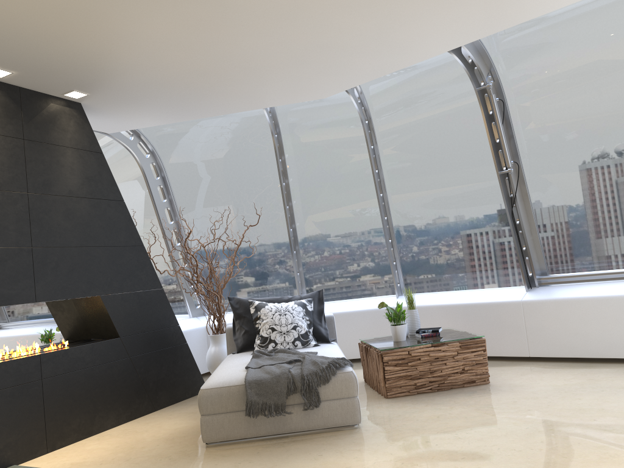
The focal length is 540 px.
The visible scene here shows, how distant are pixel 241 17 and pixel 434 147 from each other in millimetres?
3196

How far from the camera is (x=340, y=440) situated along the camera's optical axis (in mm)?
3673

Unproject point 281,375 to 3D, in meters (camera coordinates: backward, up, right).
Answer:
(-3.85, -1.01, -0.22)

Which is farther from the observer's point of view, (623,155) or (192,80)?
(623,155)

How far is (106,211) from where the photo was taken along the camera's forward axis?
16.3 ft

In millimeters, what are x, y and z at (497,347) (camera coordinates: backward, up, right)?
(-5707, -1200, 1960)

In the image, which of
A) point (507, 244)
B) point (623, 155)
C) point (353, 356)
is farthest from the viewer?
point (353, 356)

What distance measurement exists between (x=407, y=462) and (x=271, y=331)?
7.22 feet

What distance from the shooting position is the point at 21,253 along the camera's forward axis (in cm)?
418

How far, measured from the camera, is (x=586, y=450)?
3.01m

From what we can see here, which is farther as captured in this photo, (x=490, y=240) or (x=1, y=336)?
(x=490, y=240)

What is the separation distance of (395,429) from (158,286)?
282 centimetres

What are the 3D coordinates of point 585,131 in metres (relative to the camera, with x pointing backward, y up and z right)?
(-5.20, 0.98, 2.63)

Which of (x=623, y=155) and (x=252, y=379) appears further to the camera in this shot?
(x=623, y=155)

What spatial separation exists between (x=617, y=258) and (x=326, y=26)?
3.71 meters

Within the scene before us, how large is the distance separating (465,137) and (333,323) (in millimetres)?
2489

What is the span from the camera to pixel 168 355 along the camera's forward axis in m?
5.42

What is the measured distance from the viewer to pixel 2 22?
335 centimetres

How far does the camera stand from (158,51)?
3999 millimetres

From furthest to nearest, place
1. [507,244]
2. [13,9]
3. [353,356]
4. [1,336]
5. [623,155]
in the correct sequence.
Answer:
[353,356] → [507,244] → [623,155] → [1,336] → [13,9]

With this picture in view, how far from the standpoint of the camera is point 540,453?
3.04 m

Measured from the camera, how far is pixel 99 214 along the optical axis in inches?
193

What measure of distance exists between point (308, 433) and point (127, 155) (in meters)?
4.21
